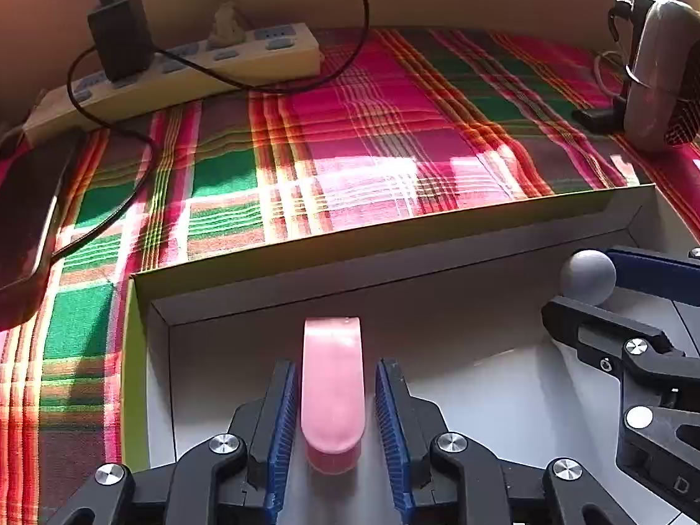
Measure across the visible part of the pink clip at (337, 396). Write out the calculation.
Physical span ≈ 1.7 cm
Edge pixels: (301, 396), (364, 396)
Span in the image = 364 - 301 = 63 px
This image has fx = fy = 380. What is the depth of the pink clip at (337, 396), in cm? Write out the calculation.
Depth = focal length × physical span / span in the image = 380 × 1.7 / 63 = 10.3 cm
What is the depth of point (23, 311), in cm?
14.6
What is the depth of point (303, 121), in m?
0.227
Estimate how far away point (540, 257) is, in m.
0.157
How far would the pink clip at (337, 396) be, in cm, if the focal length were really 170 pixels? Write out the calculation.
Depth = focal length × physical span / span in the image = 170 × 1.7 / 63 = 4.6 cm
